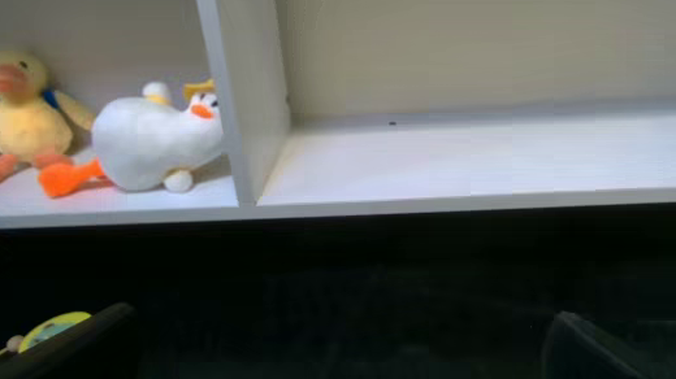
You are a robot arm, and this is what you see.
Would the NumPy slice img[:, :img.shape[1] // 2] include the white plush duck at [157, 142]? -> yes
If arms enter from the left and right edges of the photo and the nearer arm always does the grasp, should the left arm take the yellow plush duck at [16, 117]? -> yes
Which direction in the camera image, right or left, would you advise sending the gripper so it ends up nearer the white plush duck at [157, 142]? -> left
